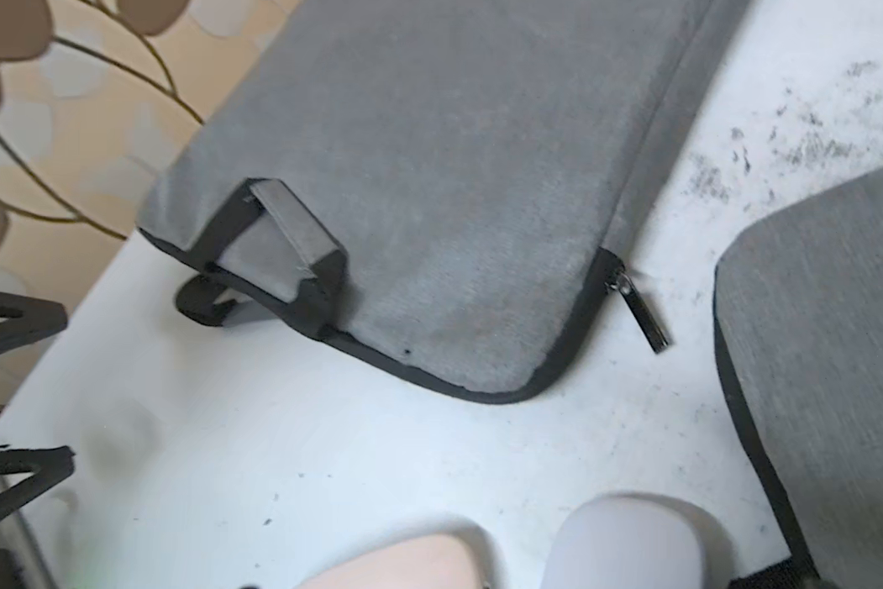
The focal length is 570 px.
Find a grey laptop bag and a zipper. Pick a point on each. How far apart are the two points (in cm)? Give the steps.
Grey laptop bag: at (412, 189), depth ≈ 31.1 cm
Zipper: at (624, 286), depth ≈ 25.6 cm
Offset in the image plane ≈ 11.8 cm
Depth offset = 31.1 - 25.6 = 5.5 cm
Total distance = sqrt(offset in the image plane^2 + depth offset^2) = sqrt(11.8^2 + 5.5^2) = 13.0 cm
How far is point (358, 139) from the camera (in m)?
0.350
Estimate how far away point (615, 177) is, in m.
0.261
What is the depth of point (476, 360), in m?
0.249
